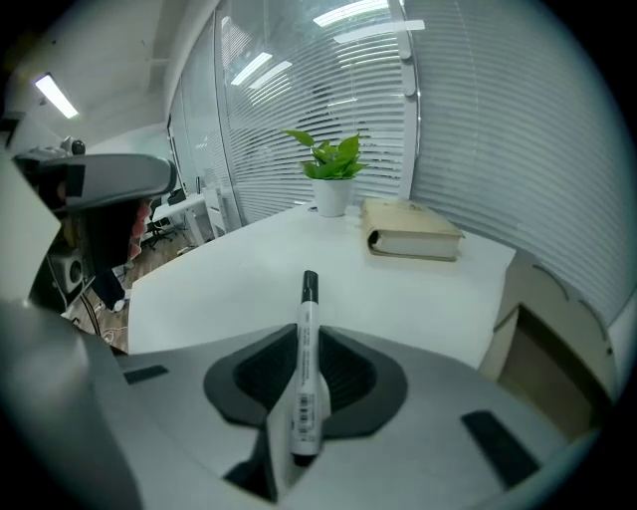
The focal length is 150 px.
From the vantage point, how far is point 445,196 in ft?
1.012

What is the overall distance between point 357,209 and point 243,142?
772mm

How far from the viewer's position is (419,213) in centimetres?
26.4

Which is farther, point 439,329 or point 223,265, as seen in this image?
point 223,265

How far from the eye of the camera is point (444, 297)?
14.8 centimetres

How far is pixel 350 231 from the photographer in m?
0.314

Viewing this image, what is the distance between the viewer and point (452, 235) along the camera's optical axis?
0.605ft

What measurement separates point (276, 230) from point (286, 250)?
0.101 metres

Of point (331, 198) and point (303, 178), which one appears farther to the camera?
point (303, 178)

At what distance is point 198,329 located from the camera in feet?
0.434

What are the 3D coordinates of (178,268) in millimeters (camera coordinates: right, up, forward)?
(-265, -28, 232)

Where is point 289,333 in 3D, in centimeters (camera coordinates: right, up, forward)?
(-1.8, -5.5, 9.7)

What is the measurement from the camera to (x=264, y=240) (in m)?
0.304

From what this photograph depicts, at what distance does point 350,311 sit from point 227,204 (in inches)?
50.70

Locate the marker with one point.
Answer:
(306, 330)

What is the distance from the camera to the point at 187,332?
12.8 cm

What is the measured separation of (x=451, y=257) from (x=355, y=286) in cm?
18.2

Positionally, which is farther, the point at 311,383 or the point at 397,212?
the point at 397,212
